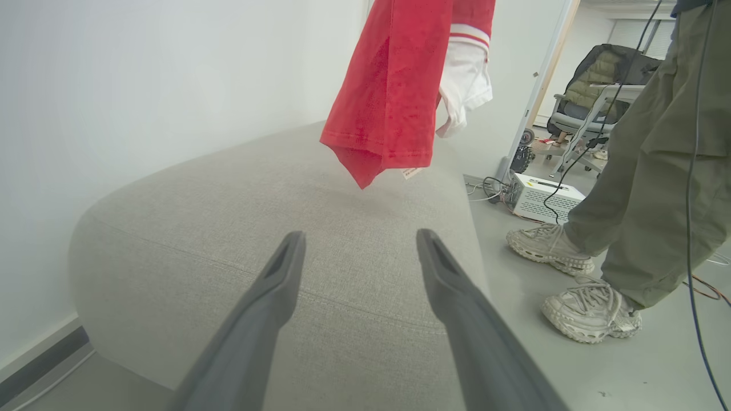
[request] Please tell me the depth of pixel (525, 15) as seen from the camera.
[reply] 121.6 cm
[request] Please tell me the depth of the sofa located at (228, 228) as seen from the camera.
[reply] 32.5 cm
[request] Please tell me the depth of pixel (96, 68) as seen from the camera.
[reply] 41.6 cm
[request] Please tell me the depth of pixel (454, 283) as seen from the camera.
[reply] 8.4 cm
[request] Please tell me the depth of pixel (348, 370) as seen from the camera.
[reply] 27.2 cm
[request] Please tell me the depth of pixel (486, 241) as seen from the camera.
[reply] 110.3 cm
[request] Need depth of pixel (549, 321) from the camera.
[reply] 75.4 cm
